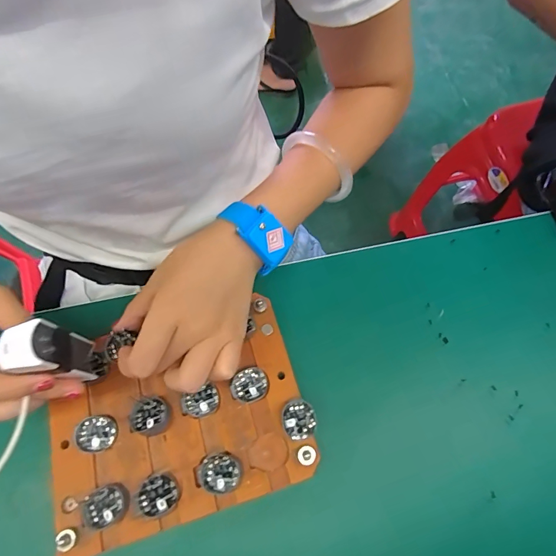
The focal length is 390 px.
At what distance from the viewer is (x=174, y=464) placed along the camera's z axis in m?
0.294

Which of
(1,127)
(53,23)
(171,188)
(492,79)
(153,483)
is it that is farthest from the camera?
(492,79)

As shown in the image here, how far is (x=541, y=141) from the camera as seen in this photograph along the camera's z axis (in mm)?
629

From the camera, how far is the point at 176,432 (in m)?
0.303

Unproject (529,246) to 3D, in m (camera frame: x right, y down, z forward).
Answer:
(0.248, -0.032, 0.384)

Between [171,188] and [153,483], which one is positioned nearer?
[171,188]

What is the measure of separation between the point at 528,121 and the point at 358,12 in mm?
655

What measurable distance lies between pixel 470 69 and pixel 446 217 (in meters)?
0.720

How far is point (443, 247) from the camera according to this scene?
38.4 cm

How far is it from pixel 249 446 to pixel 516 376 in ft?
0.750

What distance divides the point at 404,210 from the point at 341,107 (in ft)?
2.759

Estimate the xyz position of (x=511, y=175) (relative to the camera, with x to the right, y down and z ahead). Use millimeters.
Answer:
(437, -193, 720)

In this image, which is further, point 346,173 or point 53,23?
point 346,173

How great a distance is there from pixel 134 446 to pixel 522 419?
307mm

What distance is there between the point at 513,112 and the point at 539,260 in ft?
1.623

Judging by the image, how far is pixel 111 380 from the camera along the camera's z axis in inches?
12.43

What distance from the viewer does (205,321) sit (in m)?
0.255

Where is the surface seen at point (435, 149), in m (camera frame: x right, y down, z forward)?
(0.510, -0.419, 1.237)

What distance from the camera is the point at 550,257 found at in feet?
1.250

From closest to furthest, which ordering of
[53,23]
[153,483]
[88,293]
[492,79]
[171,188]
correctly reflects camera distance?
[53,23], [171,188], [153,483], [88,293], [492,79]

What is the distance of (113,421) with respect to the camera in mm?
299

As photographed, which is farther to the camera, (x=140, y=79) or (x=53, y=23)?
(x=140, y=79)

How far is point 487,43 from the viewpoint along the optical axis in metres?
1.452
